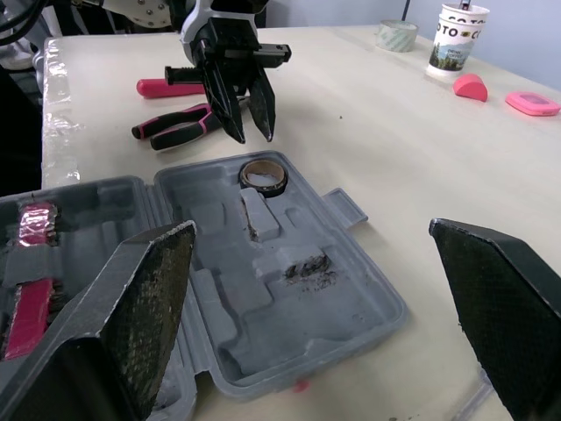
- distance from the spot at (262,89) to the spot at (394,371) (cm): 23.0
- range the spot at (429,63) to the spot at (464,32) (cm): 7.2
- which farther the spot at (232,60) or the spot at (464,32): spot at (464,32)
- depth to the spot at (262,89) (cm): 28.9
